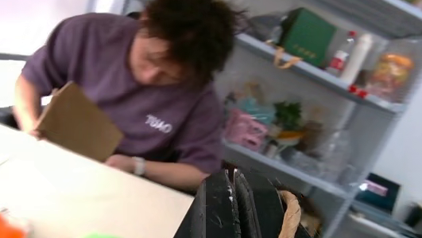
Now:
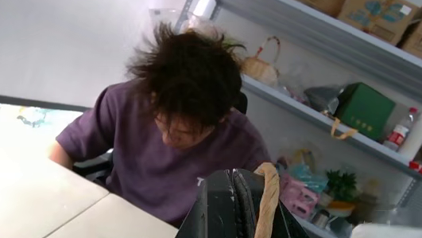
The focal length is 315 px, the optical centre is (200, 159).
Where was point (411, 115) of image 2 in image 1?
[350, 39]
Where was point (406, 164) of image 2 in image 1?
[346, 88]
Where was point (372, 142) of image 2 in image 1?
[314, 70]
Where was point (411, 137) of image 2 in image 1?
[351, 61]
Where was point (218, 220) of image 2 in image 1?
on the gripper
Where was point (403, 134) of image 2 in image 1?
[343, 59]
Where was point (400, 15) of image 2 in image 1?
out of view
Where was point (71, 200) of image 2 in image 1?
out of view
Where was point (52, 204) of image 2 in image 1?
out of view
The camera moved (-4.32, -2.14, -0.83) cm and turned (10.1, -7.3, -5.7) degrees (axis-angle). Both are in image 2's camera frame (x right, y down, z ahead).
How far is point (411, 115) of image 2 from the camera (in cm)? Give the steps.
In image 1: (350, 39)
Lens distortion: small
With the camera's turn undone = (350, 39) rotated by (-10.1, 7.3, 5.7) degrees = (403, 110)
Parallax in x = 403 − 411 = -8 px, too small to triangulate
Estimated depth ≈ 139.5 cm
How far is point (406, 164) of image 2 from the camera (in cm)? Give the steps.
In image 1: (346, 88)
Lens distortion: small
With the camera's turn undone = (346, 88) rotated by (-10.1, 7.3, 5.7) degrees = (398, 159)
Parallax in x = 398 − 406 = -8 px, too small to triangulate
Estimated depth ≈ 137.2 cm
